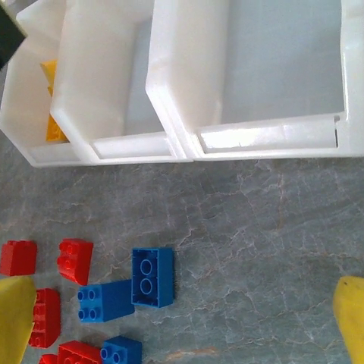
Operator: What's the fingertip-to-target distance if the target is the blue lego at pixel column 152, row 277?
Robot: Approximately 0.172 m.
